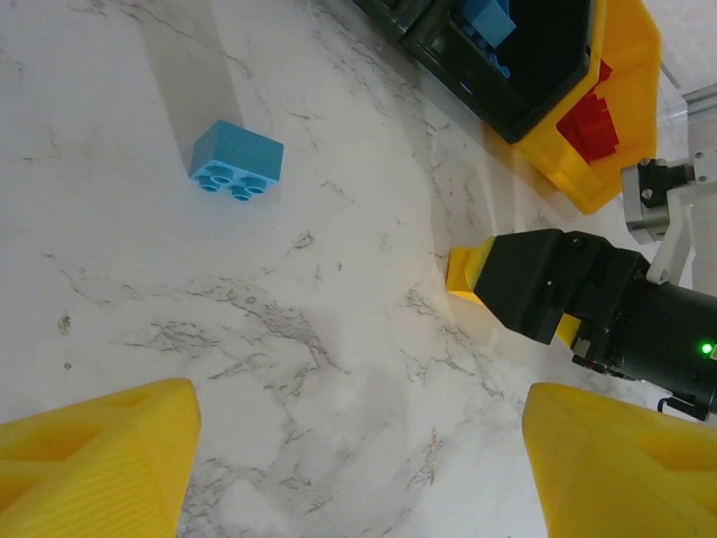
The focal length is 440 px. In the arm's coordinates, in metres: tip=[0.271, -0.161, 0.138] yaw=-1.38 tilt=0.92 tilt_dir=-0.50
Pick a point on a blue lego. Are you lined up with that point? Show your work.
Blue lego: pixel (236, 160)
Spot straight below the gripper: (178, 364)
Offset right in the image ≈ 0.009 m
Offset up in the image ≈ 0.087 m
Image right, in the arm's axes = (cos(yaw), sin(yaw)) = (cos(-1.38), sin(-1.38)) = (0.190, -0.982)
Image up, in the arm's axes = (-sin(yaw), cos(yaw)) = (0.982, 0.190)
Move = offset right × image right + offset up × image up = 0.009 × (0.190, -0.982) + 0.087 × (0.982, 0.190) = (0.087, 0.008) m
Goal = tip + move = (0.271, -0.161) + (0.087, 0.008) = (0.358, -0.153) m
Distance to move = √(0.087² + 0.008²) = 0.087 m
Lined up (within 0.02 m)? 0.087 ≥ 0.02, so no
